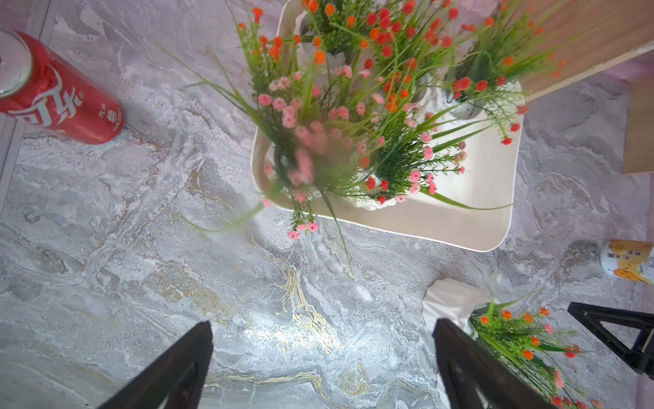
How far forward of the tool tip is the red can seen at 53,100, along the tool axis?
5.9 inches
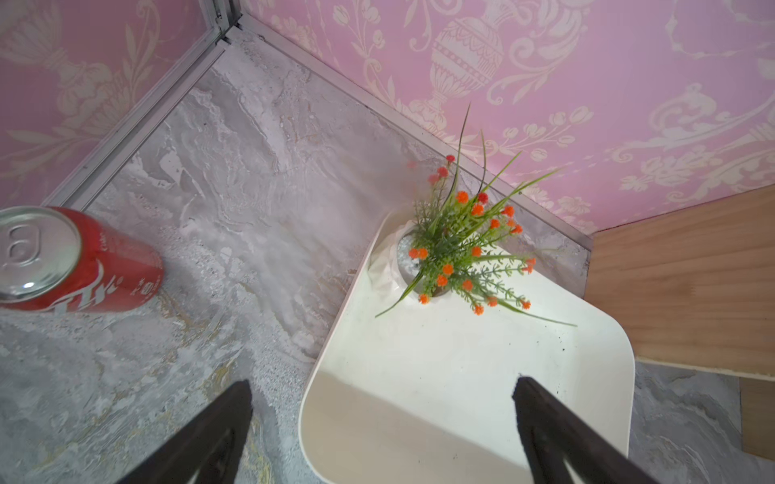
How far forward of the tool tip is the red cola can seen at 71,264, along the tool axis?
3.2 inches
